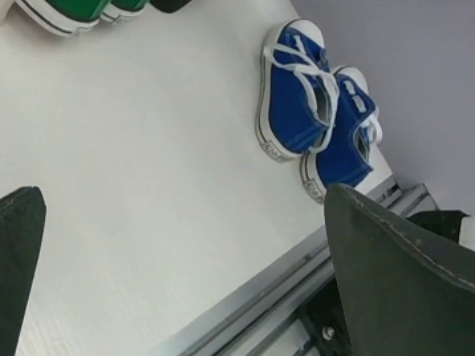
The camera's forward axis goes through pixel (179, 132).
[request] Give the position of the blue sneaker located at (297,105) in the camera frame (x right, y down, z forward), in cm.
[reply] [13.4, -3.0, 58.8]
